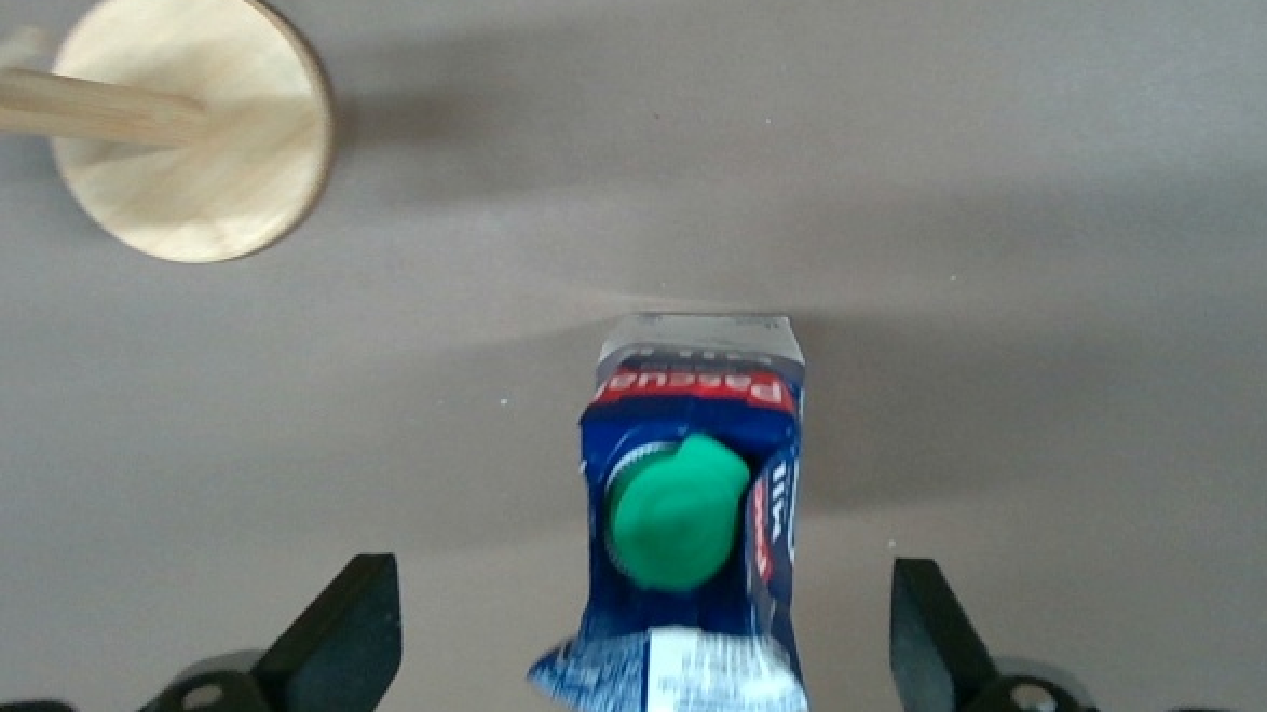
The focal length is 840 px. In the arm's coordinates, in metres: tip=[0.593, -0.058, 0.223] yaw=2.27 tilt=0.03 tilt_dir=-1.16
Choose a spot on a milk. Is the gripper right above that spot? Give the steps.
Milk: pixel (674, 510)
Going straight down, the gripper lands at: (657, 545)
Gap right in the picture: about 0.004 m
Gap up in the picture: about 0.008 m
Picture right, in the arm's axes = (cos(yaw), sin(yaw)) = (cos(2.27), sin(2.27)) = (-0.644, 0.765)
Picture up, in the arm's axes = (-sin(yaw), cos(yaw)) = (-0.765, -0.644)
Move = gap right * picture right + gap up * picture up = 0.004 * (-0.644, 0.765) + 0.008 * (-0.765, -0.644) = (-0.009, -0.002) m
New position = tip + move = (0.593, -0.058) + (-0.009, -0.002) = (0.584, -0.060) m
Distance to move = sqrt((-0.009)^2 + (-0.002)^2) = 0.009 m
Lined up (within 0.02 m)? 0.009 < 0.02, so yes
